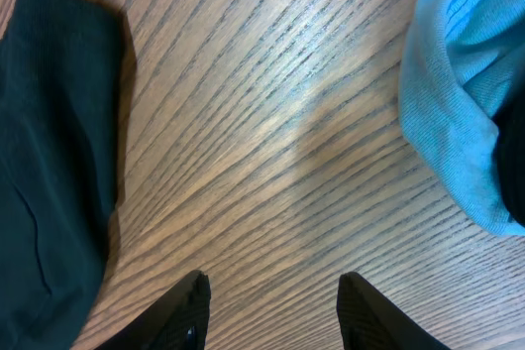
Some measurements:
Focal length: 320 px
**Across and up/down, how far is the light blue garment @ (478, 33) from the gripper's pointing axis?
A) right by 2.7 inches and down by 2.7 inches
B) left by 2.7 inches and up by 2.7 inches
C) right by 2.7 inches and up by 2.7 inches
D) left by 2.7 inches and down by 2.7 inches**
C)

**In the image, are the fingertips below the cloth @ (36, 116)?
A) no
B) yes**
B)

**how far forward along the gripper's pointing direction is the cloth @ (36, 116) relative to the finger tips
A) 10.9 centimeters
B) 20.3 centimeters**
A)

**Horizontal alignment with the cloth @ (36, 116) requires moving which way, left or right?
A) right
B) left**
B)

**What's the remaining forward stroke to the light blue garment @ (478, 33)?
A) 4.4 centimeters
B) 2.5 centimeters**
A)

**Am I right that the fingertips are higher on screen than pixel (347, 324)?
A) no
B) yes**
B)

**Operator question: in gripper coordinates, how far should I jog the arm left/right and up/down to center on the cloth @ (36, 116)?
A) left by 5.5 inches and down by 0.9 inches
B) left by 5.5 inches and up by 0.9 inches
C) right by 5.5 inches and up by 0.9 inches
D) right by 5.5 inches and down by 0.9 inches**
B)

